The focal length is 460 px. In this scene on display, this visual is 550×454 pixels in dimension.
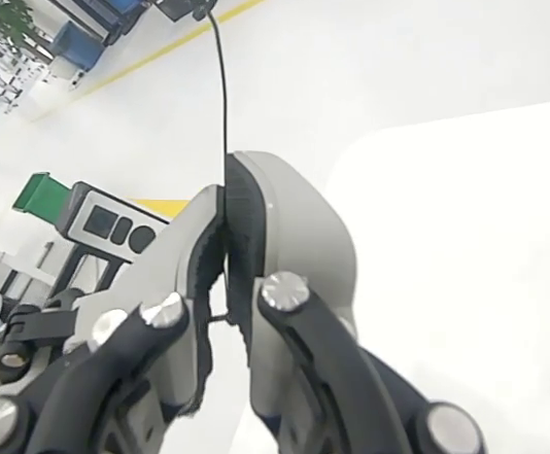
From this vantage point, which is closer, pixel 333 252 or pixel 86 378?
pixel 86 378

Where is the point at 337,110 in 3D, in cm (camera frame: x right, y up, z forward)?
(23.0, 46.5, 180.1)

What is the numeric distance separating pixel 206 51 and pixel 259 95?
0.940 meters

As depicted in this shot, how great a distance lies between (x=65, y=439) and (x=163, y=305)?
0.093 ft

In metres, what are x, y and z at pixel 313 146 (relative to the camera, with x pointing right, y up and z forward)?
(0.135, 0.320, 1.786)

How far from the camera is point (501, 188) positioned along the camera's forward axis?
37.3cm

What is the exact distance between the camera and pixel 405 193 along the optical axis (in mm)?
434

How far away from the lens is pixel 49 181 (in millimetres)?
2347

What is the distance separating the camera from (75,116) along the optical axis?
14.070ft

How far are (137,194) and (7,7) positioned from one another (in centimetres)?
369.8

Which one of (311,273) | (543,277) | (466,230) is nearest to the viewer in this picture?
(311,273)

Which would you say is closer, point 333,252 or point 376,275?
point 333,252

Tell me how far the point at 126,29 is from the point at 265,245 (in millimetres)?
5413

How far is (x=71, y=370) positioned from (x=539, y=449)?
29.1 centimetres

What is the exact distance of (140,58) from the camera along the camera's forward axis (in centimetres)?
388.3

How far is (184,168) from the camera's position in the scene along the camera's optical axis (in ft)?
7.694

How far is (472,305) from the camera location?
1.137ft

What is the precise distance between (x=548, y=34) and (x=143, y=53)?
3410 millimetres

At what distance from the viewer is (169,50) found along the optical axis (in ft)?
11.364

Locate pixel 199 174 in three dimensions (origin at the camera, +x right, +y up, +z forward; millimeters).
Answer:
(-386, 268, 2220)

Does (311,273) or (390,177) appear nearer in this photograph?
(311,273)

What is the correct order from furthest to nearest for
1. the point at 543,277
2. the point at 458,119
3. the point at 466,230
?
the point at 458,119
the point at 466,230
the point at 543,277

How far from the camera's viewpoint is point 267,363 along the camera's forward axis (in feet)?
0.295
